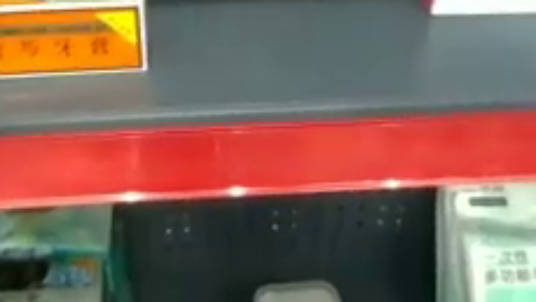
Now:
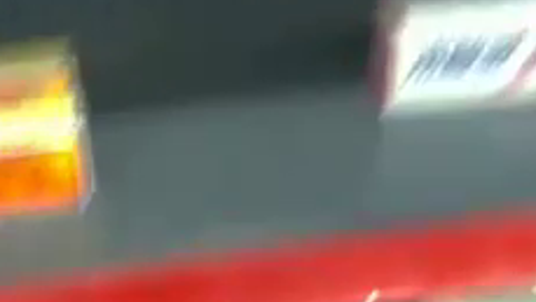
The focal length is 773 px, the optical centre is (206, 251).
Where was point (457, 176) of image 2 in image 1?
[486, 77]
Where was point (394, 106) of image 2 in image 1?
[439, 9]
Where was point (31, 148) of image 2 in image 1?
[95, 21]
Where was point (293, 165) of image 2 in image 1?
[334, 58]
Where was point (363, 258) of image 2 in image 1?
[390, 140]
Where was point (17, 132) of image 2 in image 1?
[83, 6]
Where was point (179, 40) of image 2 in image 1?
out of view
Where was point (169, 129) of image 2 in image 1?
[221, 21]
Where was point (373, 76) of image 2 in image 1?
out of view
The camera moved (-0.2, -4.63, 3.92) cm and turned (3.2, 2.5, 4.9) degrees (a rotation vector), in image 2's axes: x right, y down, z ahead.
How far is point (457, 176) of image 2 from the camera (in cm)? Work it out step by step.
In image 1: (486, 77)
Lens distortion: small
With the camera's turn undone = (486, 77) rotated by (-3.2, -2.5, -4.9) degrees = (432, 103)
Shift in y = 103 - 176 = -73 px
Pixels from centre = 103 - 251 = -148 px
Depth = (focal length × move down - pixels from centre × move ahead) / shift = (773 × (-4.63) - (-148) × 3.92) / (-73) = (-3578.99 - (-580.16)) / (-73) = -2998.83 / (-73) = 41.1 cm
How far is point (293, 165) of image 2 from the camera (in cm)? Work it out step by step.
In image 1: (334, 58)
Lens distortion: small
With the camera's turn undone = (334, 58) rotated by (-3.2, -2.5, -4.9) degrees = (283, 96)
Shift in y = 96 - 165 = -69 px
Pixels from centre = 96 - 251 = -155 px
Depth = (focal length × move down - pixels from centre × move ahead) / shift = (773 × (-4.63) - (-155) × 3.92) / (-69) = (-3578.99 - (-607.6)) / (-69) = -2971.39 / (-69) = 43.1 cm
